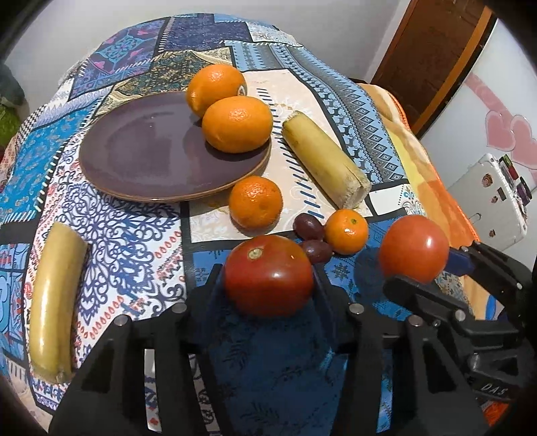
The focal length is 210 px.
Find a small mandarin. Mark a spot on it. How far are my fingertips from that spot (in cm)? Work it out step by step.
Where the fingertips would meet: pixel (269, 270), depth ≈ 13.1 cm
Small mandarin: pixel (345, 227), depth ≈ 14.0 cm
Forward = object depth - fingertip depth = 14.0 - 13.1 = 0.9 cm
Right of the fingertips ≈ 5.4 cm
Down from the fingertips ≈ -2.7 cm
Distance = √(forward² + right² + down²) = √(0.9² + 5.4² + (-2.7)²) = 6.1 cm
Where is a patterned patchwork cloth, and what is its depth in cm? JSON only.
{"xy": [151, 253], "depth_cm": 12.0}
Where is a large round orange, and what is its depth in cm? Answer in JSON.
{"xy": [237, 124], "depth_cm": 15.5}
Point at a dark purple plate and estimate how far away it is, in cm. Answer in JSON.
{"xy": [148, 150], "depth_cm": 16.6}
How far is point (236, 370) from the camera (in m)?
0.090
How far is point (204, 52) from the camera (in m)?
0.296
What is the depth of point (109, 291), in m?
0.098
